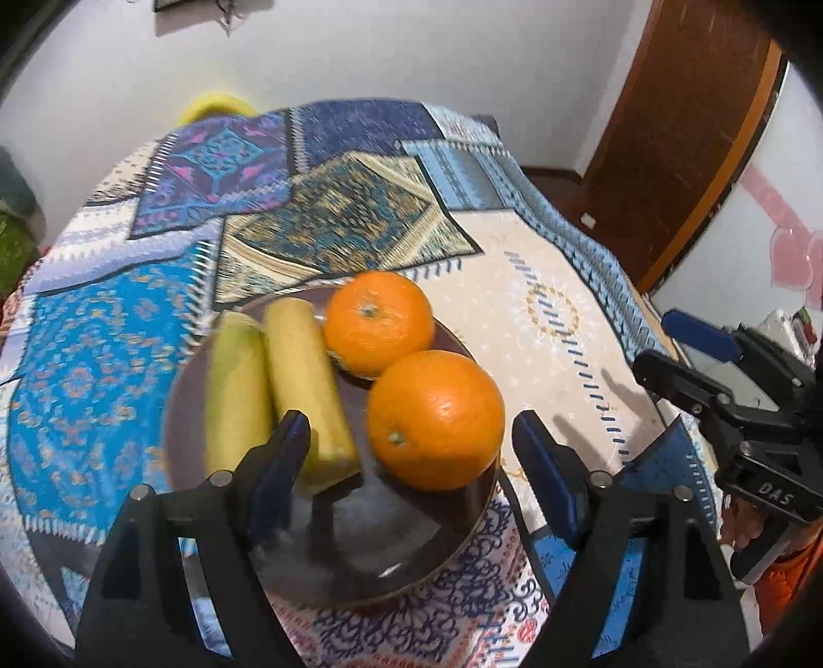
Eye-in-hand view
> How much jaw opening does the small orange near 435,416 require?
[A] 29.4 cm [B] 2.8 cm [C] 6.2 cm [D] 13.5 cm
[C] 6.2 cm
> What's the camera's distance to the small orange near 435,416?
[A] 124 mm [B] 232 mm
[A] 124 mm
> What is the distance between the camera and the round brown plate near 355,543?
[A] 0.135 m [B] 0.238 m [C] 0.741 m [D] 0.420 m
[A] 0.135 m
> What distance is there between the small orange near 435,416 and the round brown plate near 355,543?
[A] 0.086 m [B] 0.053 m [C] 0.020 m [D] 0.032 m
[A] 0.086 m
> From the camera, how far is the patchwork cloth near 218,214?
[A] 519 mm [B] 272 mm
[B] 272 mm
